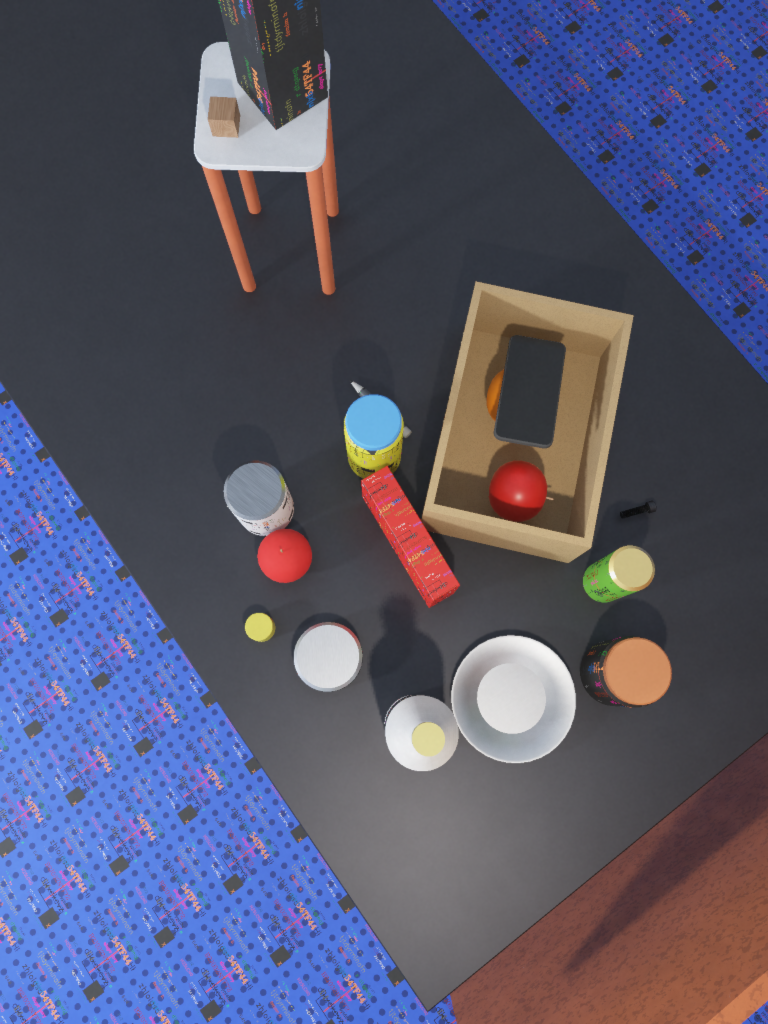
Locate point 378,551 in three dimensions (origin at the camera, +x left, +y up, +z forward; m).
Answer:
(0.007, -0.052, 1.098)

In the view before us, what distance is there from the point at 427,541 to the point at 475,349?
0.307 metres

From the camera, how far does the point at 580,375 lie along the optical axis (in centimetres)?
114.7

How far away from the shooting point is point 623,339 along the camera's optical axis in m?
1.034

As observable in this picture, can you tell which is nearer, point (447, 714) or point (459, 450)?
point (447, 714)

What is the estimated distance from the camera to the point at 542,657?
41.58 inches

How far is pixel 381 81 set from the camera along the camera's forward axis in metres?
1.245

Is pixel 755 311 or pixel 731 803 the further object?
pixel 755 311

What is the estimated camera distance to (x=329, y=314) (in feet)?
3.830

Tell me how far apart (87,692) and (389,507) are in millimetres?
963

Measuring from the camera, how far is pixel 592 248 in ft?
3.906

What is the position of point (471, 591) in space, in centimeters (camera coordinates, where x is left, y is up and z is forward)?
(-11.4, -10.3, 108.8)

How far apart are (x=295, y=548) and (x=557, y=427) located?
390mm

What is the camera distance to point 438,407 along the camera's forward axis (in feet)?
3.740

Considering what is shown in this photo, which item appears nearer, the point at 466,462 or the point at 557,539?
the point at 557,539

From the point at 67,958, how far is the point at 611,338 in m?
1.468

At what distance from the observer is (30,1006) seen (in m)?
1.556
